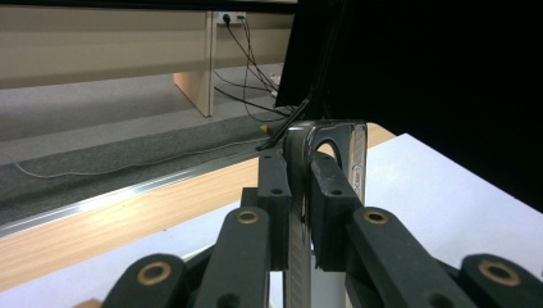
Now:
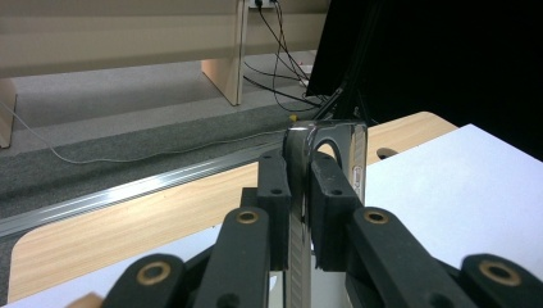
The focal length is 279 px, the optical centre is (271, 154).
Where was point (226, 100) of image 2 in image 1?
[198, 112]
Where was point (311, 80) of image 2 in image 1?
[280, 91]
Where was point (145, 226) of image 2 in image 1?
[103, 232]
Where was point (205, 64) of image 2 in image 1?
[177, 77]
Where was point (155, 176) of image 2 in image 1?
[127, 188]
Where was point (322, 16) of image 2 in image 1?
[286, 31]
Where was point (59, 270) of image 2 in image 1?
[20, 274]
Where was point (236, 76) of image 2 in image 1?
[207, 88]
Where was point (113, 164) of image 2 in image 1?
[82, 178]
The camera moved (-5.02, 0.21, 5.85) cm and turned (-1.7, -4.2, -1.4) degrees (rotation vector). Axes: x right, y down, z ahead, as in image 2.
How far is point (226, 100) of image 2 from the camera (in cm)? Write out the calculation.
Match in image 1: (198, 112)
Lens distortion: small
Corrected for the turn = (198, 112) rotated by (1.7, 4.2, 1.4) degrees = (220, 103)
Disparity in x = 220 - 226 = -6 px, too small to triangulate
Depth ≈ 184.6 cm
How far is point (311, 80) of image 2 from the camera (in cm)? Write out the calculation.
Match in image 1: (280, 91)
Lens distortion: small
Corrected for the turn = (280, 91) rotated by (1.7, 4.2, 1.4) degrees = (302, 82)
Disparity in x = 302 - 311 = -9 px, too small to triangulate
Depth ≈ 159.7 cm
